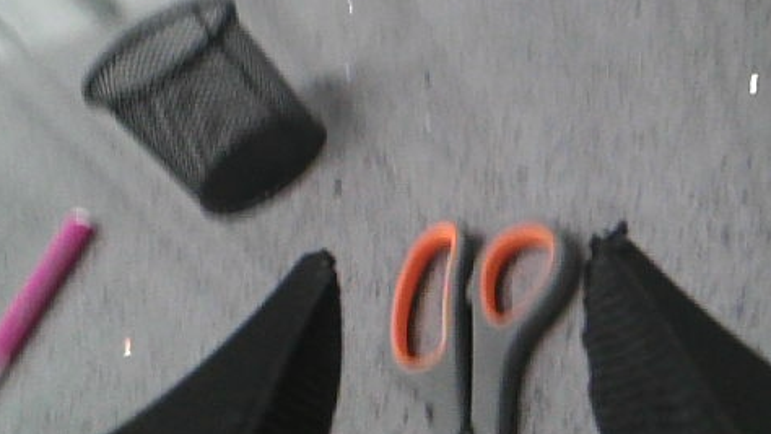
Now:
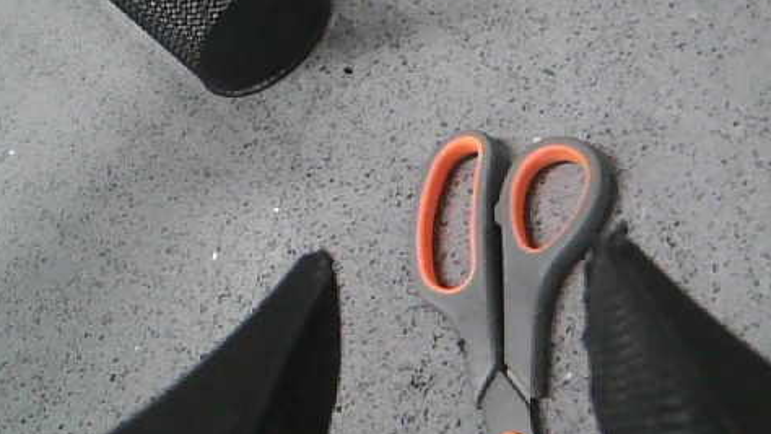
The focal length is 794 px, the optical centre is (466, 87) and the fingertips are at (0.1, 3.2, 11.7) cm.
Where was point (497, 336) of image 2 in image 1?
[465, 402]
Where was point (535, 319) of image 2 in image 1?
[502, 383]
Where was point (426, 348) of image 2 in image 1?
[397, 424]
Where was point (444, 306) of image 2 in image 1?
[416, 380]
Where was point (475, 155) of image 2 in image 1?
[449, 243]
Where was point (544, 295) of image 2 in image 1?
[511, 363]
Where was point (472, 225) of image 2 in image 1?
[444, 303]
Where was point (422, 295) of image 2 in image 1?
[395, 373]
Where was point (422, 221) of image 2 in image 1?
[397, 306]
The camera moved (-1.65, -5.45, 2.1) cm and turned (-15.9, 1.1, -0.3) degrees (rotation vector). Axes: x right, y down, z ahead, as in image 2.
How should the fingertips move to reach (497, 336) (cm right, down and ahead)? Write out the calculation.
Same point in image 1: (465, 402)
Lens distortion: small
With the camera's turn undone = (465, 402) rotated by (15.9, -1.1, 0.3) degrees = (449, 167)
Disparity in y = 167 - 336 = -169 px
Pixels from centre = 167 - 87 = 80 px
Depth = (focal length * move down - pixels from centre * move ahead) / disparity = (794 * (-5.45) - 80 * 2.1) / (-169) = (-4327.3 - 168) / (-169) = -4495.3 / (-169) = 26.6 cm
Right of the camera = (x - centre x) * depth / focal length = (497 - 466) * 26.6 / 794 = 1.0 cm
Down from the camera = (y - centre y) * depth / focal length = (336 - 87) * 26.6 / 794 = 8.3 cm
From the fingertips = (right, down, depth) - fingertips = (1.0, 8.3, 26.6) - (0.1, 3.2, 11.7) = (0.9, 5.1, 14.9) cm
Between the fingers? no
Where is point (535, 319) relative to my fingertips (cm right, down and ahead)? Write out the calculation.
Same point in image 1: (502, 383)
Lens distortion: small
With the camera's turn undone = (502, 383) rotated by (15.9, -1.1, 0.3) degrees = (484, 150)
Disparity in y = 150 - 319 = -169 px
Pixels from centre = 150 - 87 = 63 px
Depth = (focal length * move down - pixels from centre * move ahead) / disparity = (794 * (-5.45) - 63 * 2.1) / (-169) = (-4327.3 - 132.3) / (-169) = -4459.6 / (-169) = 26.4 cm
Right of the camera = (x - centre x) * depth / focal length = (535 - 466) * 26.4 / 794 = 2.3 cm
Down from the camera = (y - centre y) * depth / focal length = (319 - 87) * 26.4 / 794 = 7.7 cm
From the fingertips = (right, down, depth) - fingertips = (2.3, 7.7, 26.4) - (0.1, 3.2, 11.7) = (2.2, 4.5, 14.7) cm
Between the fingers? no
